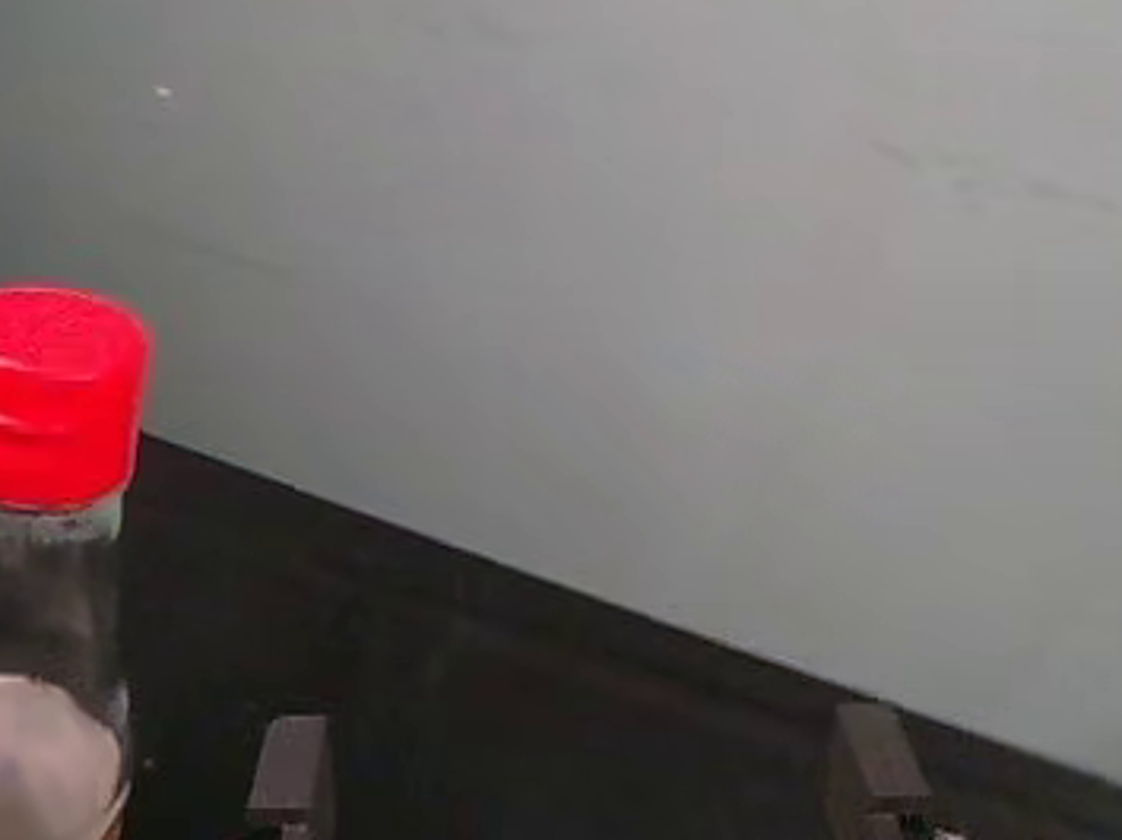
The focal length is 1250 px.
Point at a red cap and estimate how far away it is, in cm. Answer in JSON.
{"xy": [42, 366], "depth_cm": 16.7}
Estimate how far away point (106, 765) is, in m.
0.203
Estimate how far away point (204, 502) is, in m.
0.453
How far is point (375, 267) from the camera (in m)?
0.763
